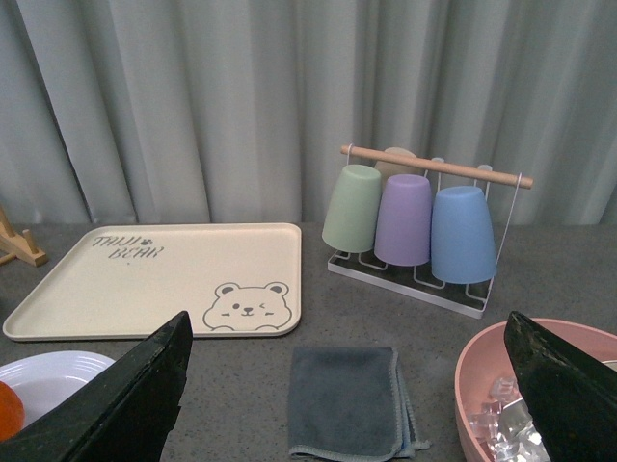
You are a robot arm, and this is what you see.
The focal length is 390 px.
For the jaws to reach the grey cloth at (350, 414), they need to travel three centimetres to the right, twenty-seven centimetres down and sixteen centimetres forward.
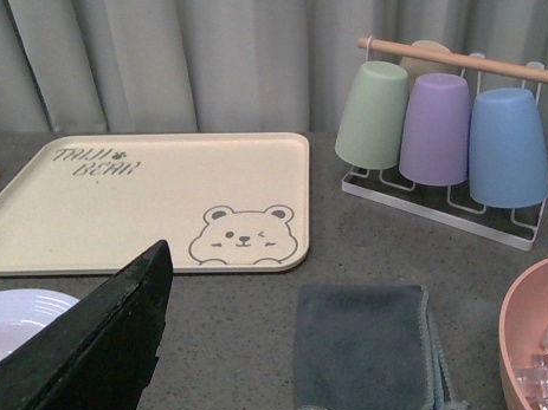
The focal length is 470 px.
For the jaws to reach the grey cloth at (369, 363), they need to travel three centimetres to the right, twenty-seven centimetres down and sixteen centimetres forward.
